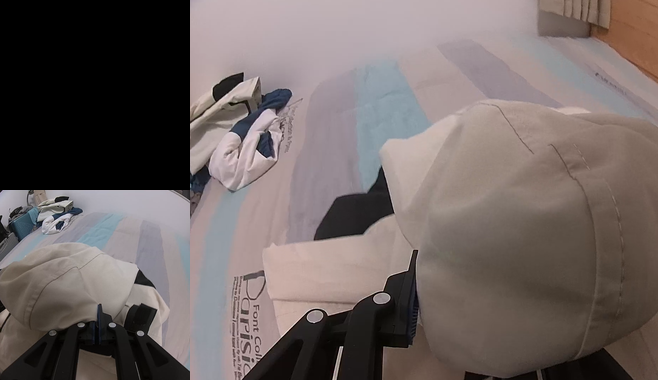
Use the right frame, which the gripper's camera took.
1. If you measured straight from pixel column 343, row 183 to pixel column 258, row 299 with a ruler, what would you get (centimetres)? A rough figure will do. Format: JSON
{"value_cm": 21}
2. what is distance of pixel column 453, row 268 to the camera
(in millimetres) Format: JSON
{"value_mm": 68}
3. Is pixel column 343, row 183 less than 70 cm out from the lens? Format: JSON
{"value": true}
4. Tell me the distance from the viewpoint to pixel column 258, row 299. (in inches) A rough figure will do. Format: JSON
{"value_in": 8}
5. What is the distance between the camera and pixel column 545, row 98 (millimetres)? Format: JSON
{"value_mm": 397}
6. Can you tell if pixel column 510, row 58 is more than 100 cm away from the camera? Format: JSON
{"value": false}
